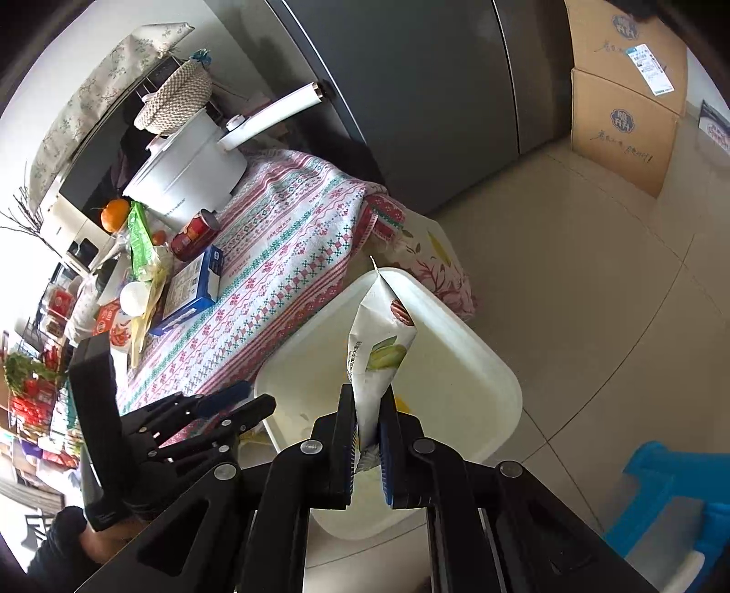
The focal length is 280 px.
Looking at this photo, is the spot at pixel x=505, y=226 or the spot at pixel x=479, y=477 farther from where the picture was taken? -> The spot at pixel x=505, y=226
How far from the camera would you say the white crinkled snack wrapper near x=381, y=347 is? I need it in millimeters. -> About 122 mm
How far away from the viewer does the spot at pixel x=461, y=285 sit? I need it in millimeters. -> About 401 mm
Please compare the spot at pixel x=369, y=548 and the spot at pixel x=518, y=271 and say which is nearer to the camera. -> The spot at pixel x=369, y=548
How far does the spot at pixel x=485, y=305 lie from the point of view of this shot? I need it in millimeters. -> About 509 mm
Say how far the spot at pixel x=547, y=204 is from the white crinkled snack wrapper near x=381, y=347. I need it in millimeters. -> About 671 mm
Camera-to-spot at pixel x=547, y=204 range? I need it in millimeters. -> About 539 mm
